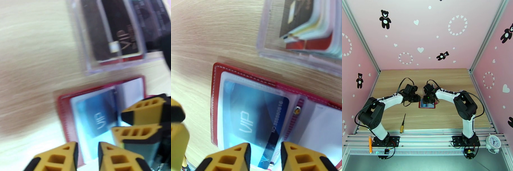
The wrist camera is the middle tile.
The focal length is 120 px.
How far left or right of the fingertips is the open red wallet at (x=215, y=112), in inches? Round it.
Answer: Best guess: 2 inches left.
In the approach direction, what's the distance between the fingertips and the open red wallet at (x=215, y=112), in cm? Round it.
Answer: 3 centimeters.
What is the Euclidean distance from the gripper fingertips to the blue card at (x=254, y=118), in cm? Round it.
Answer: The fingertips are 3 centimeters from the blue card at (x=254, y=118).
